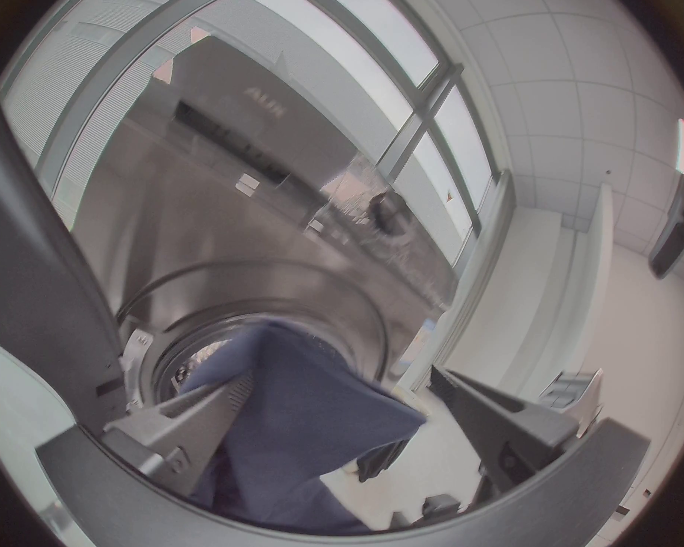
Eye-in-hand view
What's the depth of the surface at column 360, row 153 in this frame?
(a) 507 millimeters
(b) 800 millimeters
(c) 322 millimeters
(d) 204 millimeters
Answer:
(d)
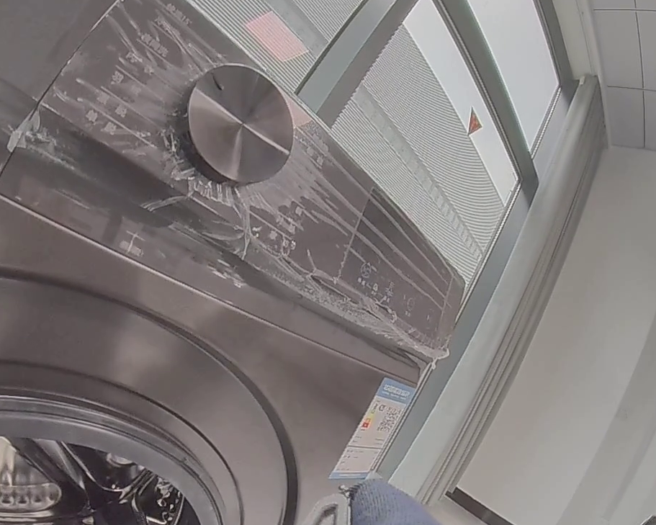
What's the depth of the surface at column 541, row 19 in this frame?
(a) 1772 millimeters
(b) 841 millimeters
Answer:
(a)
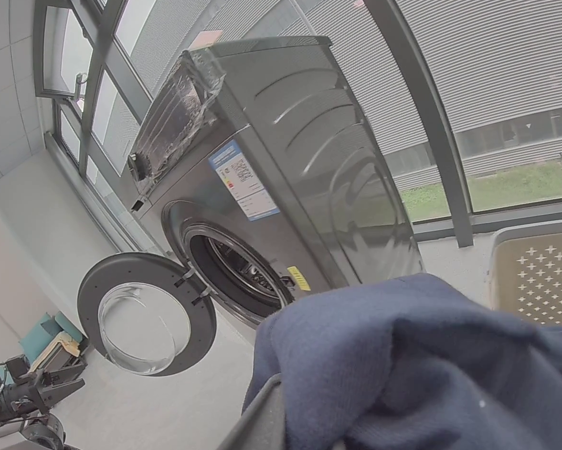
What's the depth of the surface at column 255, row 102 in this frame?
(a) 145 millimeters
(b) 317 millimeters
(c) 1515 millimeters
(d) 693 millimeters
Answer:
(b)
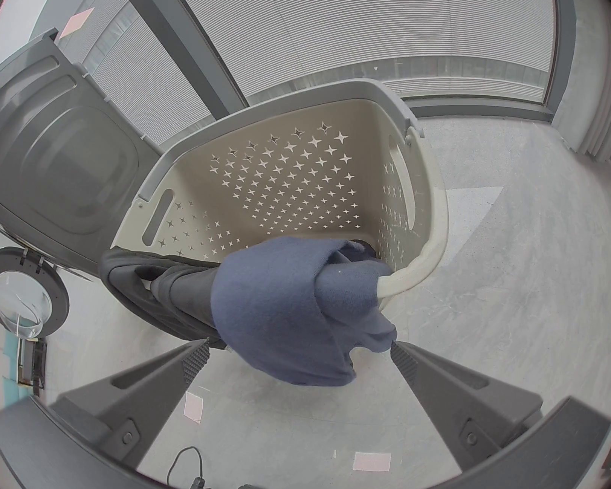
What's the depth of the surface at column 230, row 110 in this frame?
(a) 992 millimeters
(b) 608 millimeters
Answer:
(b)
